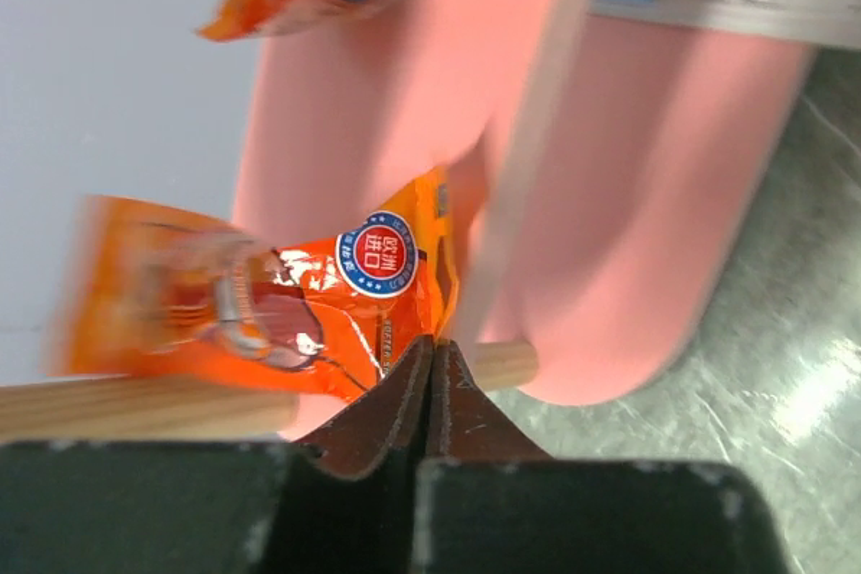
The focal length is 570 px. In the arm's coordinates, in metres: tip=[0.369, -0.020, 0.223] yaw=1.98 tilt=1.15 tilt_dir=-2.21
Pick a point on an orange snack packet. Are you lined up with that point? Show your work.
Orange snack packet: at (183, 294)
Where the gripper would land, going straight down: (754, 331)
Error right in the picture ≈ -0.073 m
Error up in the picture ≈ 0.014 m
Picture right, in the arm's axes = (cos(yaw), sin(yaw)) = (cos(1.98), sin(1.98)) = (-0.398, 0.917)
Picture up, in the arm's axes = (-sin(yaw), cos(yaw)) = (-0.917, -0.398)
Move = error right * picture right + error up * picture up = -0.073 * (-0.398, 0.917) + 0.014 * (-0.917, -0.398) = (0.016, -0.073) m
Target = tip + move = (0.369, -0.020) + (0.016, -0.073) = (0.385, -0.093) m
Length of the move = sqrt(0.016^2 + (-0.073)^2) = 0.075 m
Lined up (within 0.02 m)? 0.075 >= 0.02, so no
